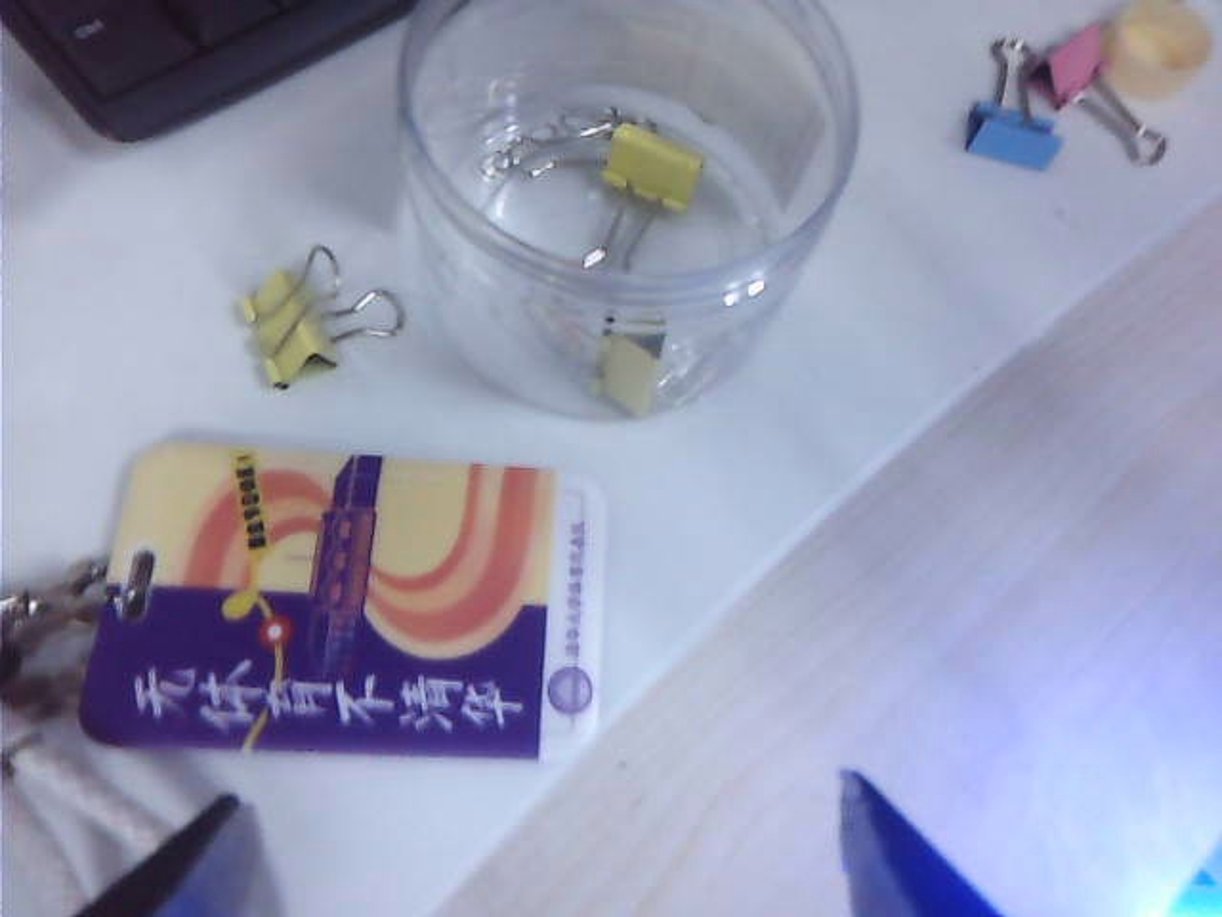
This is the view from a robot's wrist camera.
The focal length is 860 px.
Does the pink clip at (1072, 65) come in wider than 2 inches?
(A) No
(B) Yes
(A)
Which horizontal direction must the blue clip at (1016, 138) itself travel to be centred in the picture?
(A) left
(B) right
(A)
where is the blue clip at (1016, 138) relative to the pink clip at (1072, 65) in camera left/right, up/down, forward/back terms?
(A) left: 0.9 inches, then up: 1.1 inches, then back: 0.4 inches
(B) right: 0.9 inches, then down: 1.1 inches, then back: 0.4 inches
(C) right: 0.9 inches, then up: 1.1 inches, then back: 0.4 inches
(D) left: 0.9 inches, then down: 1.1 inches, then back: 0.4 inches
(D)
